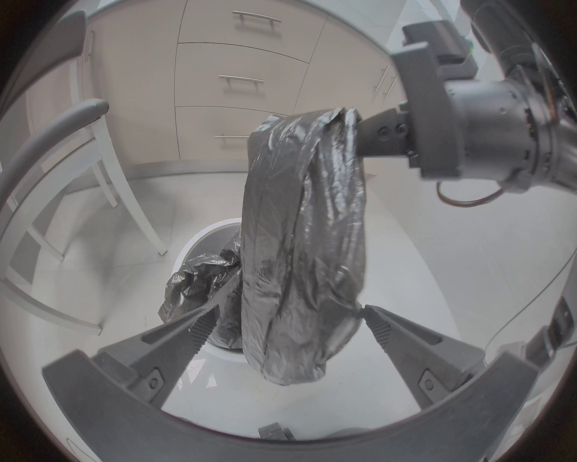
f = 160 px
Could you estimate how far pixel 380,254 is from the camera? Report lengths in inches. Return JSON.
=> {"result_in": 27.7}
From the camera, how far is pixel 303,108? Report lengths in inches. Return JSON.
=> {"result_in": 21.1}
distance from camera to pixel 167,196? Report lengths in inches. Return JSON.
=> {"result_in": 21.7}
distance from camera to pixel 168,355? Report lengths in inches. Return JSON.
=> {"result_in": 1.7}
